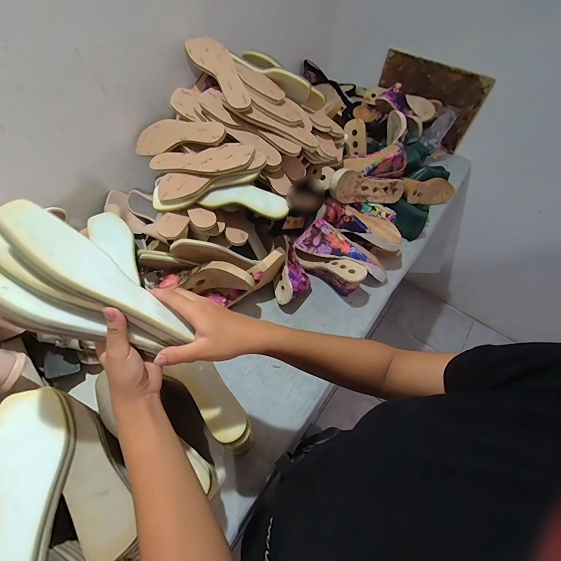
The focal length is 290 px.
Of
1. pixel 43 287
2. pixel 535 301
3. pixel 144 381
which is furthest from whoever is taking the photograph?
pixel 535 301

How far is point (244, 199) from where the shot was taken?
0.618 m

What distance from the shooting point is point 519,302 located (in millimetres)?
1474

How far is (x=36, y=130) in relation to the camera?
57.5 cm

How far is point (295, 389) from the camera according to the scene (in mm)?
595

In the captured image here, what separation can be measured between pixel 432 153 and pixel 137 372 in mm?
1220

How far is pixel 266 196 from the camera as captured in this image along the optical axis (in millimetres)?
611

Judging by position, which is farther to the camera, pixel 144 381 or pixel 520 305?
pixel 520 305

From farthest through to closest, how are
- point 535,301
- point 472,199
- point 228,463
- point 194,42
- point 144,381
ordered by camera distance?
point 535,301
point 472,199
point 194,42
point 228,463
point 144,381

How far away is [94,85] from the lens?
612 millimetres

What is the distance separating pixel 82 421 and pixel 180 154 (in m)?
0.536

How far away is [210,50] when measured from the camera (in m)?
0.683

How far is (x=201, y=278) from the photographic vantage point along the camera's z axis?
634 millimetres

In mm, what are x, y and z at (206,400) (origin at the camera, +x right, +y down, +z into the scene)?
(-105, 171, 417)

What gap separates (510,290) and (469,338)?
31.5 centimetres

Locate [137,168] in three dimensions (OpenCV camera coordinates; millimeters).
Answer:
(-381, -299, 780)

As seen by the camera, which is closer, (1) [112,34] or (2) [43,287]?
(2) [43,287]

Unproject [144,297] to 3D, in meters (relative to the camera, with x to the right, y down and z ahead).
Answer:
(-0.155, 0.020, 0.334)

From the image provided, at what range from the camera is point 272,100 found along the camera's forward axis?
2.170 ft

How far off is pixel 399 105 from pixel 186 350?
1028 millimetres

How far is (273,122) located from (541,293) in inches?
61.03

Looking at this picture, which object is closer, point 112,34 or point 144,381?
point 144,381

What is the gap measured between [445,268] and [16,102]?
63.52 inches
